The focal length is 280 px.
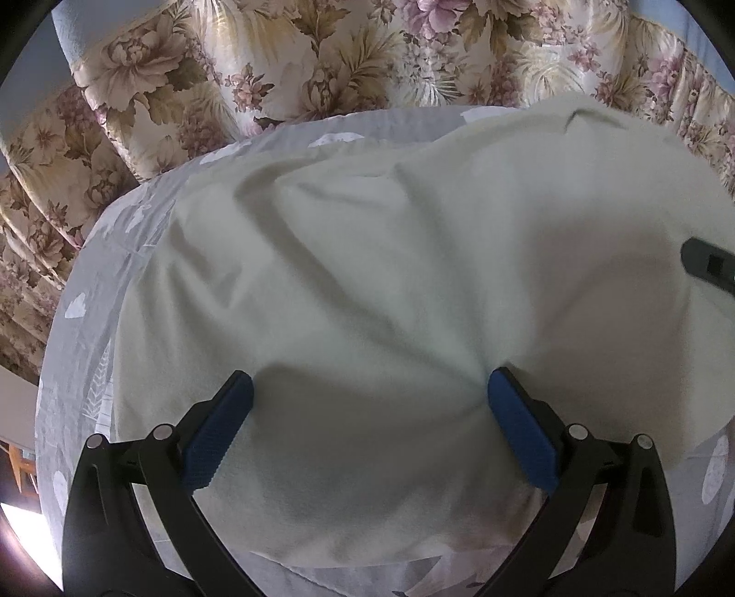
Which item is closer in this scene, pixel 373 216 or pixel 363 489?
pixel 363 489

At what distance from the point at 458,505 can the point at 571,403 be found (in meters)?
0.058

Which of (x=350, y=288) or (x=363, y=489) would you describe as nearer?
(x=363, y=489)

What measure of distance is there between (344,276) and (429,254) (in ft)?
0.122

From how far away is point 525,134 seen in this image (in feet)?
0.399

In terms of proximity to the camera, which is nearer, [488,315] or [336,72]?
[488,315]

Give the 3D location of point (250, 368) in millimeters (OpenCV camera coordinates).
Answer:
(-49, 31, 110)

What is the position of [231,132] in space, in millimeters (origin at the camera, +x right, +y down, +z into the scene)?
(-219, -260, 365)

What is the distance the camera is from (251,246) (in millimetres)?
129

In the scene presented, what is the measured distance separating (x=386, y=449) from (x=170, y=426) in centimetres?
7.4

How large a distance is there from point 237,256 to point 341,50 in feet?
1.220

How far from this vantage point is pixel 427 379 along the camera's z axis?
0.103 metres

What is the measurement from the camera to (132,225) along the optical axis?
25.2 cm

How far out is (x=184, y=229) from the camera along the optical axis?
0.146 metres

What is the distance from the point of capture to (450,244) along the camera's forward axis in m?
0.117

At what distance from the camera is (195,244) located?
137 mm

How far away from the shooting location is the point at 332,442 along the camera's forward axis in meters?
0.094
